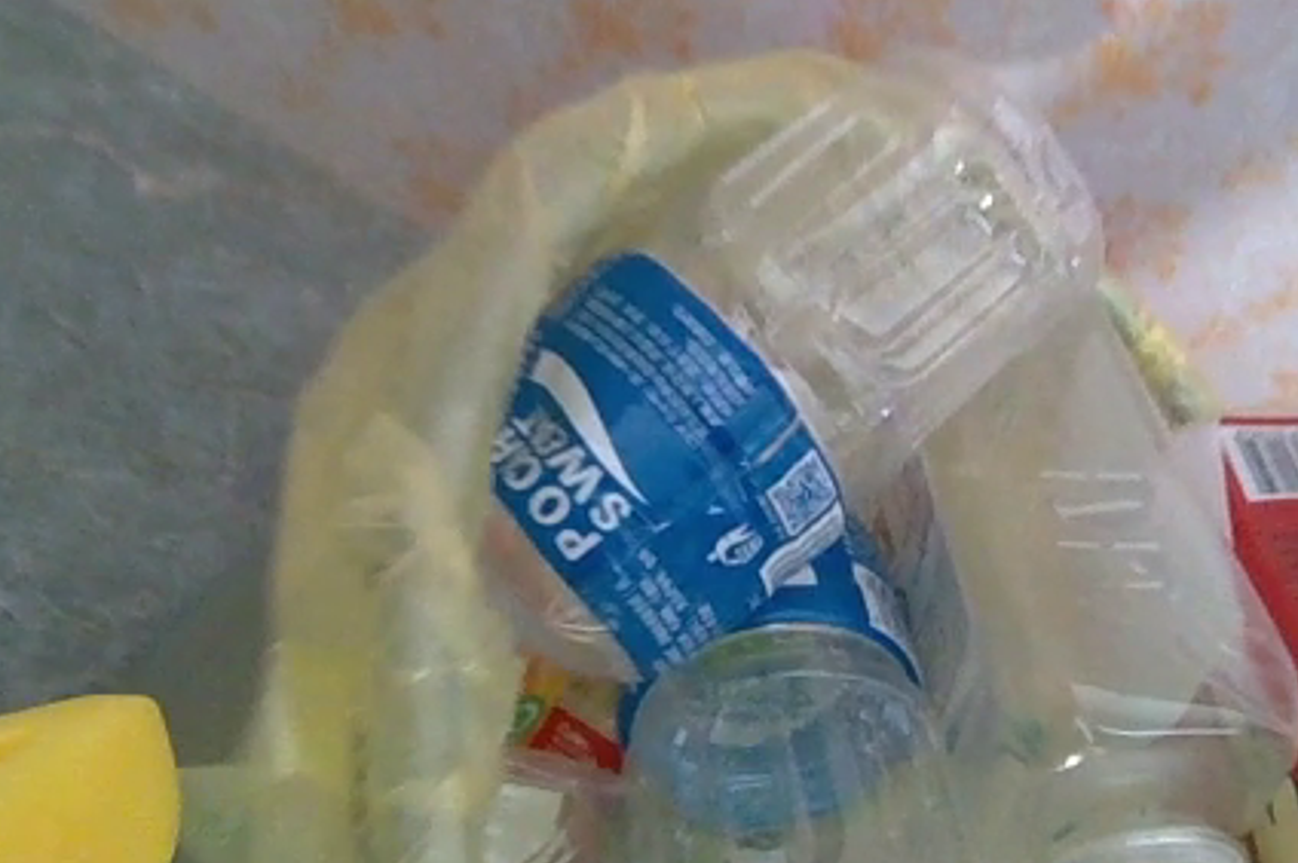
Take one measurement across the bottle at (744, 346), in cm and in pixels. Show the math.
Real size ≈ 6.3 cm
Edge pixels: (641, 241), (882, 485)
Apparent size = √((882 - 641)² + (485 - 241)²) = 343 px
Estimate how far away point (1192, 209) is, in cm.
47.8
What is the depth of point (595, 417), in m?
0.186
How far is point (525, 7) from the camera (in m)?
0.448
